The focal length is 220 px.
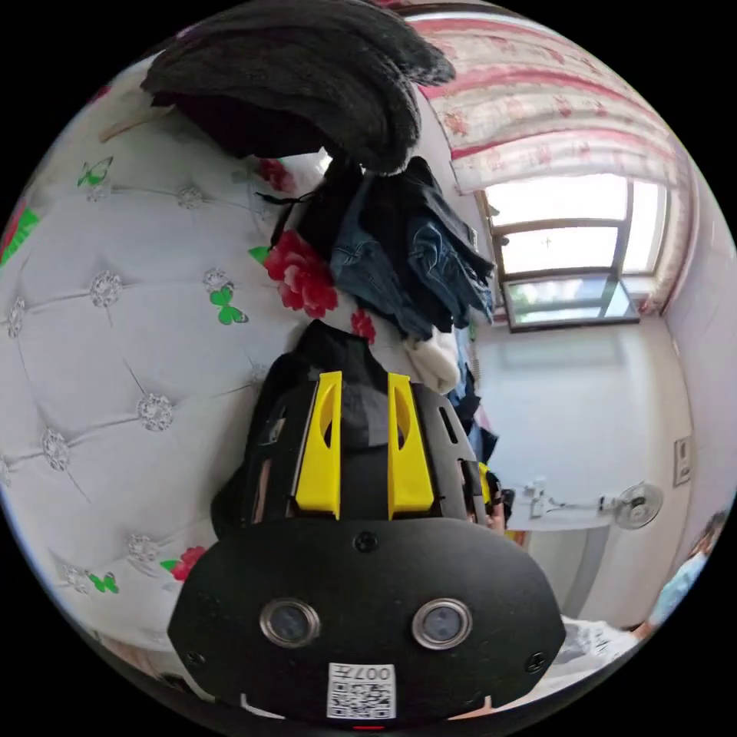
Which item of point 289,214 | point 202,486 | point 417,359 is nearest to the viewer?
point 202,486

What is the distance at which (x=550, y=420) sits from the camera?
155.4 cm

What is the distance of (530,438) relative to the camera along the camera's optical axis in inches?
63.56

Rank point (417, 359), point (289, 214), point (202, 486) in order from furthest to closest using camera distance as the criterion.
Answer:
1. point (417, 359)
2. point (289, 214)
3. point (202, 486)

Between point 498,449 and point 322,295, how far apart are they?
2.075 m

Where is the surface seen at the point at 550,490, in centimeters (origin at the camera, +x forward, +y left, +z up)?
(130.7, -155.4, -100.7)

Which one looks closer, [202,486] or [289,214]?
[202,486]

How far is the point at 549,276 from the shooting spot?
1.572 meters

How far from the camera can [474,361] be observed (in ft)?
6.842

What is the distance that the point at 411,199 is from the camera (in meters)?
0.246

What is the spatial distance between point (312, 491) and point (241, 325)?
8.72 inches

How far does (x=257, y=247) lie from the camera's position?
0.231 meters

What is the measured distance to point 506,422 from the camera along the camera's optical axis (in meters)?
1.816

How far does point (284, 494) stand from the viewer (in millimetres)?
61

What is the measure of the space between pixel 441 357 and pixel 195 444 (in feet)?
1.832

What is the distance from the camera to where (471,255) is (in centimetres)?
33.6

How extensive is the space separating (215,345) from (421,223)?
29.6 centimetres

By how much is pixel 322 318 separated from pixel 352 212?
171 millimetres

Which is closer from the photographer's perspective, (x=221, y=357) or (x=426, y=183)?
(x=221, y=357)

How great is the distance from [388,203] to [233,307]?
25.3cm

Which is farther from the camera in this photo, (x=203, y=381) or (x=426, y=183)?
(x=426, y=183)

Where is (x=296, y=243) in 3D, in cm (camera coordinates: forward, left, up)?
(28.8, 11.5, 20.3)

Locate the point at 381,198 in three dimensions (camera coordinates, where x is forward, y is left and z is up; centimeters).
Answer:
(25.6, -1.5, 26.0)
